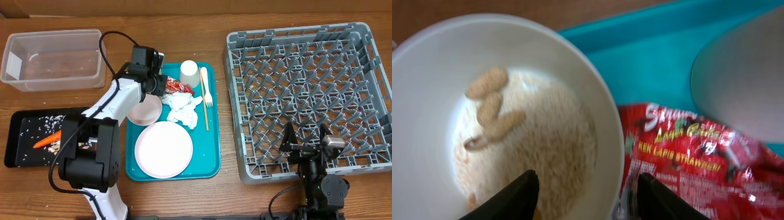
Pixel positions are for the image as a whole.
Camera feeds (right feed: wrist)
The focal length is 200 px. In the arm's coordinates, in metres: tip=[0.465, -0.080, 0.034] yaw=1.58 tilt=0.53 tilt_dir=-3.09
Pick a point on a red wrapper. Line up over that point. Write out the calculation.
Red wrapper: at (679, 153)
Going straight down, the gripper lands at: (587, 171)
Error right in the image ≈ 0.053 m
Error up in the image ≈ 0.012 m
Image right, in the arm's axes = (cos(yaw), sin(yaw)) = (cos(1.58), sin(1.58)) = (-0.009, 1.000)
Image up, in the arm's axes = (-sin(yaw), cos(yaw)) = (-1.000, -0.009)
Move = error right · image right + error up · image up = 0.053 · (-0.009, 1.000) + 0.012 · (-1.000, -0.009) = (-0.012, 0.053) m
Goal = tip + move = (0.465, -0.080) + (-0.012, 0.053) = (0.453, -0.027) m
Length of the move = √((-0.012)² + 0.053²) = 0.054 m
Already lined up (within 0.02 m)? 0.054 ≥ 0.02, so no
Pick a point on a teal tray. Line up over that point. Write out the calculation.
Teal tray: at (649, 55)
Going straight down, the gripper lands at: (587, 171)
Error right in the image ≈ 0.041 m
Error up in the image ≈ 0.075 m
Image right, in the arm's axes = (cos(yaw), sin(yaw)) = (cos(1.58), sin(1.58)) = (-0.009, 1.000)
Image up, in the arm's axes = (-sin(yaw), cos(yaw)) = (-1.000, -0.009)
Move = error right · image right + error up · image up = 0.041 · (-0.009, 1.000) + 0.075 · (-1.000, -0.009) = (-0.075, 0.040) m
Goal = tip + move = (0.465, -0.080) + (-0.075, 0.040) = (0.390, -0.040) m
Length of the move = √((-0.075)² + 0.040²) = 0.085 m
Already lined up (within 0.02 m)? 0.085 ≥ 0.02, so no
